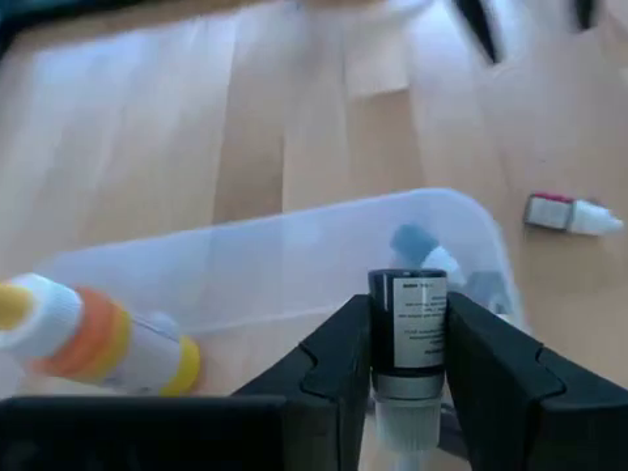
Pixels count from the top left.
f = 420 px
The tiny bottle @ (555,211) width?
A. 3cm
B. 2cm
B. 2cm
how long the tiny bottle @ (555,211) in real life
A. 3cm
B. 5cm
B. 5cm
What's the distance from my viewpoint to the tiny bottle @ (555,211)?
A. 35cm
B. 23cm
B. 23cm
